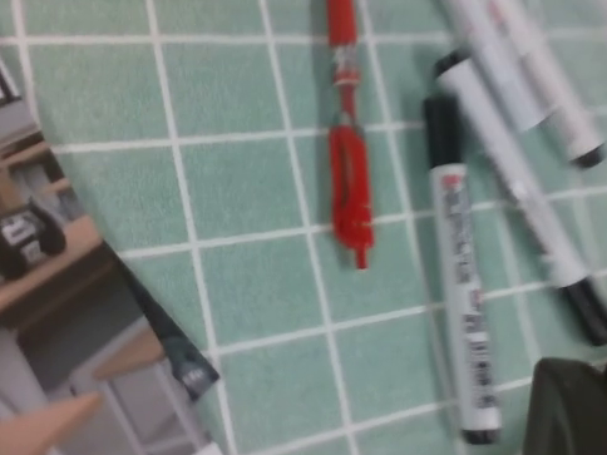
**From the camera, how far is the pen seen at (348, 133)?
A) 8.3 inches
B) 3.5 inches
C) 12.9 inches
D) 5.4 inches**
C) 12.9 inches

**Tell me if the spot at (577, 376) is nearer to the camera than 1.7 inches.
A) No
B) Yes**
A) No

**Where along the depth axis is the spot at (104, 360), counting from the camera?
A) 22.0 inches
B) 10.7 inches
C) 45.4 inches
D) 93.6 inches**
B) 10.7 inches

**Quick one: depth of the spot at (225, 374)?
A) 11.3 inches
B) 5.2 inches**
A) 11.3 inches

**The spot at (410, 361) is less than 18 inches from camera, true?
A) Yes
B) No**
A) Yes

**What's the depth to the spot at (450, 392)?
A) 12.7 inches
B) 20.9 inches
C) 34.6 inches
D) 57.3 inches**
A) 12.7 inches

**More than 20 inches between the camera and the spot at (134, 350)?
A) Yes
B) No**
B) No

